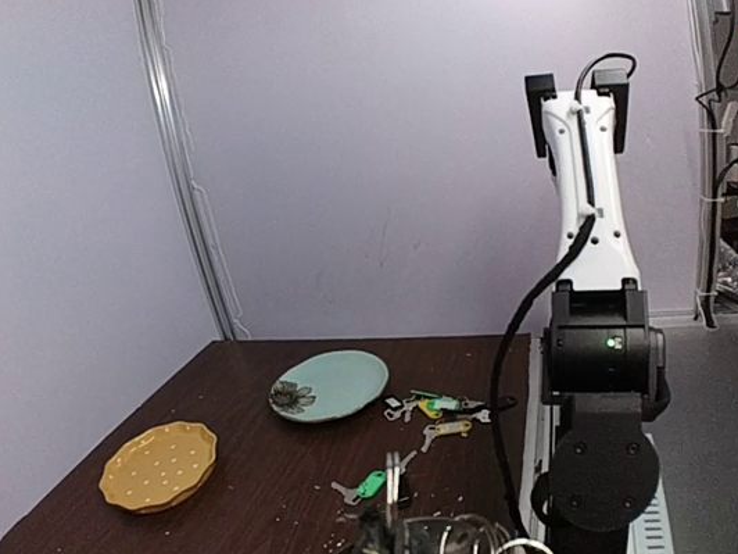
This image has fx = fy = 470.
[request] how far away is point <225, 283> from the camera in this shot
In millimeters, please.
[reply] Roughly 1045 millimeters from the viewpoint.
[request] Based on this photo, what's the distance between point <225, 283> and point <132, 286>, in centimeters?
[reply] Roughly 24.7 centimeters.
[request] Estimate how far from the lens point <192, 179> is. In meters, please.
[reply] I'd say 0.970 meters.
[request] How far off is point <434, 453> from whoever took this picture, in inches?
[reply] Looks like 22.0 inches.
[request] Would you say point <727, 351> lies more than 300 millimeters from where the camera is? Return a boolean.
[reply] True
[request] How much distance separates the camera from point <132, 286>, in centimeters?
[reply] 83.6 centimeters, roughly.
